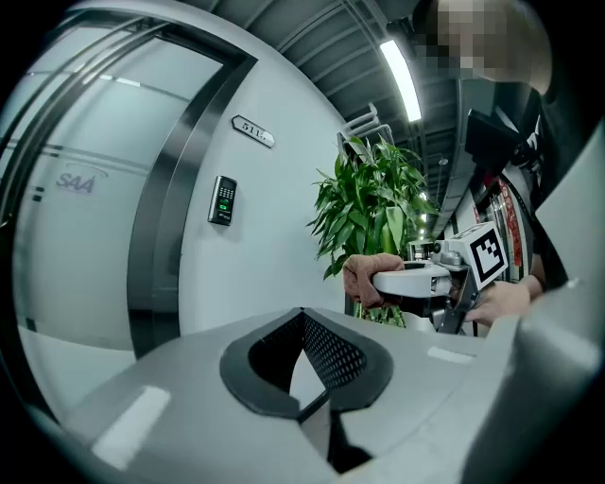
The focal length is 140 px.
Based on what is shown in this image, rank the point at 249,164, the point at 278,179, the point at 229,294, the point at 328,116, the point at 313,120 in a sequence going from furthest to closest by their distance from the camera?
the point at 328,116, the point at 313,120, the point at 278,179, the point at 249,164, the point at 229,294

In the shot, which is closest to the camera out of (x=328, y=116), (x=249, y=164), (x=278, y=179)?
(x=249, y=164)

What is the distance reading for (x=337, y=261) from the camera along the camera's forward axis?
78.8 centimetres

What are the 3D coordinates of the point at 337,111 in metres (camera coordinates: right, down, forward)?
(0.516, -1.986, 1.702)

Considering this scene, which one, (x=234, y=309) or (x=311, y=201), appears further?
(x=311, y=201)

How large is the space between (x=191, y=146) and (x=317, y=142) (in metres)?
1.017

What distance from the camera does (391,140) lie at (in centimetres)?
178.7

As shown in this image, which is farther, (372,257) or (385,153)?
(385,153)

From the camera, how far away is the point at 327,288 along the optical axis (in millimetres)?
943

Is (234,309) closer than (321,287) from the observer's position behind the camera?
Yes

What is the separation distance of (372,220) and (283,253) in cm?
43.8

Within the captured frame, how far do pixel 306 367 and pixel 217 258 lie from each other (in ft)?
2.361

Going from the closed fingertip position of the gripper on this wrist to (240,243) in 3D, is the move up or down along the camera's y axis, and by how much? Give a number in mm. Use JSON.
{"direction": "up", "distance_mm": 43}

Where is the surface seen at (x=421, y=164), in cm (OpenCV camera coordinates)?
(271.6, -175.2, 249.8)

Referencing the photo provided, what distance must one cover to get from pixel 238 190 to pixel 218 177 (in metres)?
0.102

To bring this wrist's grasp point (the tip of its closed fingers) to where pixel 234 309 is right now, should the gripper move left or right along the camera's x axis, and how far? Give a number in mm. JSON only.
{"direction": "left", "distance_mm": 271}

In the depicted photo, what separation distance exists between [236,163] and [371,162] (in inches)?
25.22

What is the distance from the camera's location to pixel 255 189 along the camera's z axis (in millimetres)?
620

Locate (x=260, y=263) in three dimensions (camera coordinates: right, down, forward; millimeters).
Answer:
(-186, 98, 601)

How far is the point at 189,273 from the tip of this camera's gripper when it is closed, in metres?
0.483

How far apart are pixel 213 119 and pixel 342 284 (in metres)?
1.301

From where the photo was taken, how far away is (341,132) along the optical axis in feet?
5.287

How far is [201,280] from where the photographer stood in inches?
16.56

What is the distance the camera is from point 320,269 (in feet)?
2.981

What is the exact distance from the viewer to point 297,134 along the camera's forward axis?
2.938 feet

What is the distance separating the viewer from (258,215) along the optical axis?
0.620m

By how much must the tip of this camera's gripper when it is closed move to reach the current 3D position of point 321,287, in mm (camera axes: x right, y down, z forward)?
(114, 253, 786)
